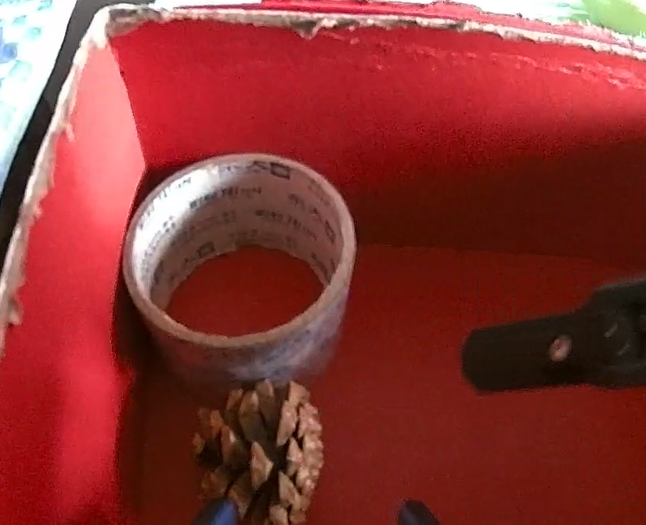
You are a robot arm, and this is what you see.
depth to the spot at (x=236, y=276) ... 0.264 m
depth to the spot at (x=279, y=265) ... 0.269 m
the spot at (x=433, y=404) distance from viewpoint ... 0.237 m
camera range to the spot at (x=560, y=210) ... 0.251 m
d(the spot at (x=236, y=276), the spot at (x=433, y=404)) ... 0.104 m
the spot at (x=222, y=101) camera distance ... 0.200 m
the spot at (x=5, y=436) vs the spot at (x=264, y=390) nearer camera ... the spot at (x=5, y=436)
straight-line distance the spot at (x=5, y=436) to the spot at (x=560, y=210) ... 0.236 m
